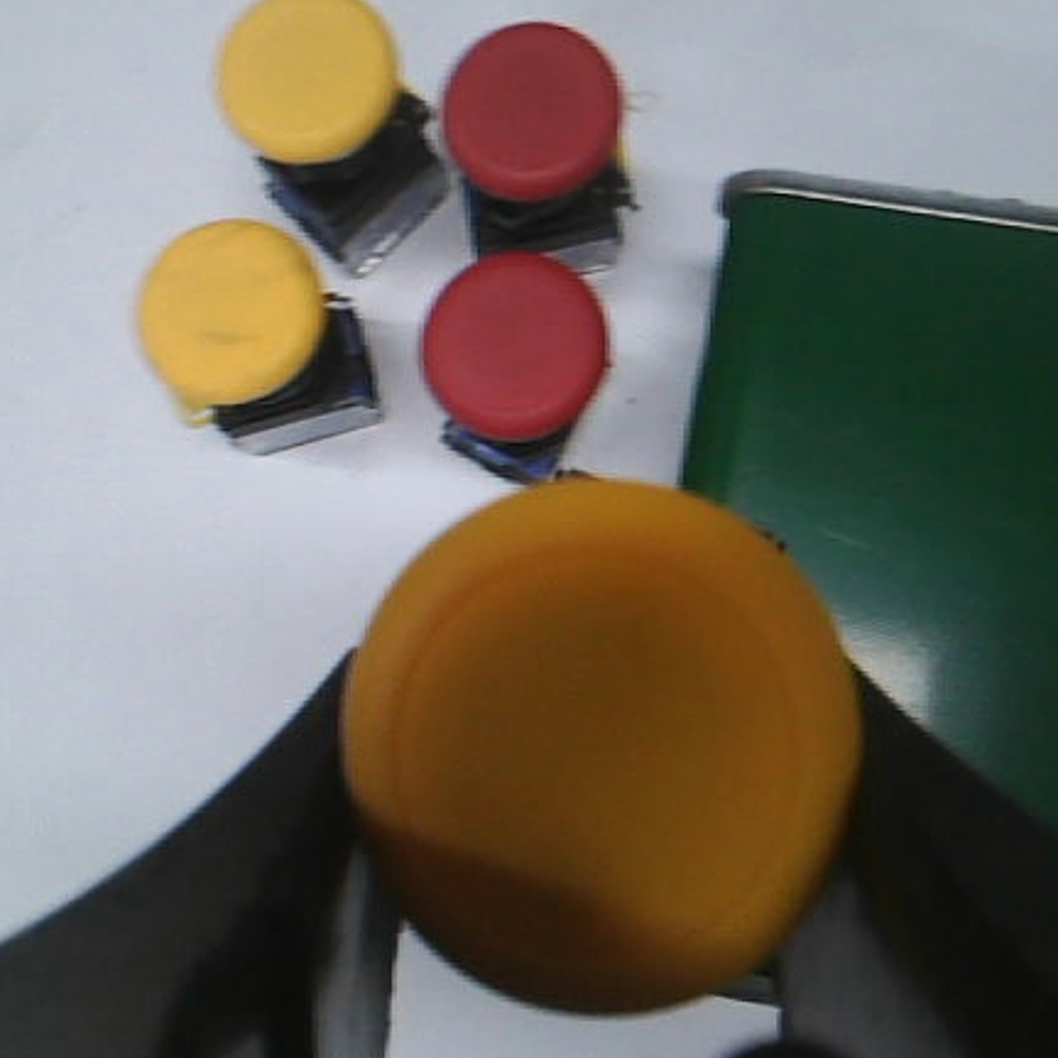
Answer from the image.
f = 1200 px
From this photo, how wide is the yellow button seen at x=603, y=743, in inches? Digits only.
1.5
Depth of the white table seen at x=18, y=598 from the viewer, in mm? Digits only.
306
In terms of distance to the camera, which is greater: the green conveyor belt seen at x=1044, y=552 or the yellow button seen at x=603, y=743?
green conveyor belt
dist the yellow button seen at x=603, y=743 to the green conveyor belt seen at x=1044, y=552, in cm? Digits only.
16.8
